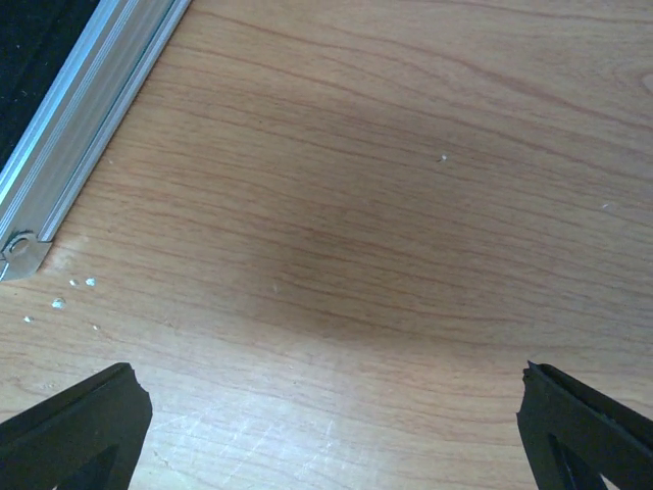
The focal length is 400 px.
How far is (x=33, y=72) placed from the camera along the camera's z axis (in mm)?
141

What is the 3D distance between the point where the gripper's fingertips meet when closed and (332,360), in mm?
49

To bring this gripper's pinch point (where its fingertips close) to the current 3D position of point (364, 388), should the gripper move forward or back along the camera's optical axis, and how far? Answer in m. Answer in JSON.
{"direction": "forward", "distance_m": 0.048}

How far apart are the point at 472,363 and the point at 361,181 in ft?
0.250

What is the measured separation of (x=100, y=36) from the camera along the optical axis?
114mm

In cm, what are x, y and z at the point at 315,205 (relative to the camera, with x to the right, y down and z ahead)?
(-0.4, -1.4, 14.3)

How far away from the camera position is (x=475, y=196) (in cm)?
14.1

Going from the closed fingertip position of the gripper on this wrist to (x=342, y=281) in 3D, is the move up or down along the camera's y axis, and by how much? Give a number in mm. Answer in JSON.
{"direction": "up", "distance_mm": 21}

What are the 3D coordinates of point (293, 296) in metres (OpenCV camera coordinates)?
(-0.012, 0.019, 0.144)

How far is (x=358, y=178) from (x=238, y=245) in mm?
49

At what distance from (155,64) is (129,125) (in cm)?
2.4

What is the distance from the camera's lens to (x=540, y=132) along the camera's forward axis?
0.140 metres

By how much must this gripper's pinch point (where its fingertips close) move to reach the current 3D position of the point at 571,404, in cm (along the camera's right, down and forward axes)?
(4.6, -0.3, -1.9)

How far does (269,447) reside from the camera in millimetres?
145

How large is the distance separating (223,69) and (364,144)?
0.190 ft

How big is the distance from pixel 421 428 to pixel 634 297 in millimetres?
88

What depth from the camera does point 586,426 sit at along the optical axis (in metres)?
0.072

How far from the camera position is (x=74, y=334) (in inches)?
5.78

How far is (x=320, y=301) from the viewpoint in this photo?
0.144 meters

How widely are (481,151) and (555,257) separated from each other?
46mm

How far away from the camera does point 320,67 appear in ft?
0.468

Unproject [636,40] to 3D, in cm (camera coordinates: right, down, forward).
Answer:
(10.8, -7.1, 13.8)
